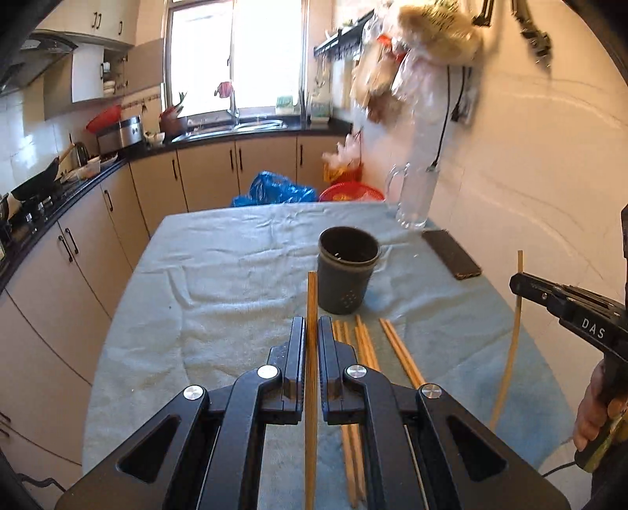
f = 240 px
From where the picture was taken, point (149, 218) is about 54.0 inches away.
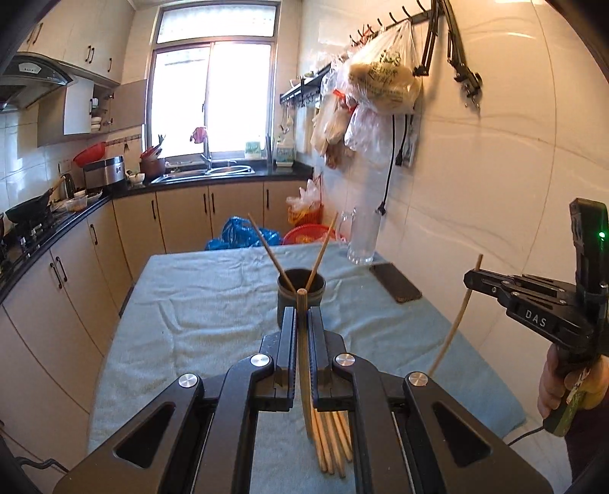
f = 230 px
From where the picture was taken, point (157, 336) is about 14.1 inches away.
